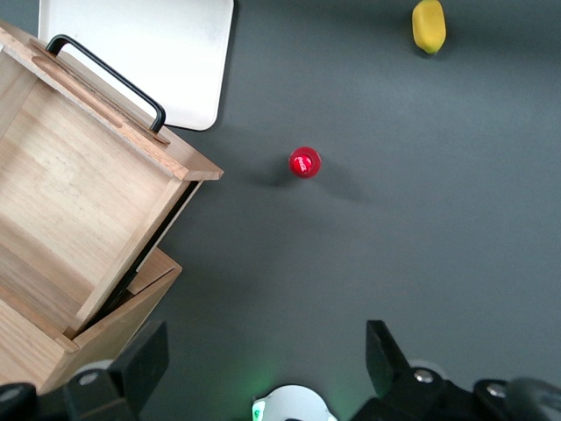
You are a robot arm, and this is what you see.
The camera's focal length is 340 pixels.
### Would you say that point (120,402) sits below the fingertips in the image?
Yes.

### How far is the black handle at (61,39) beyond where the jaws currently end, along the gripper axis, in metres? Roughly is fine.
0.28 metres more.

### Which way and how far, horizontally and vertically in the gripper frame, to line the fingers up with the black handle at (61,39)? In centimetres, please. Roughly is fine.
The gripper should go 26 centimetres to the left and 23 centimetres up.

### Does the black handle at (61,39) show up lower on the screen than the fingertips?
No.

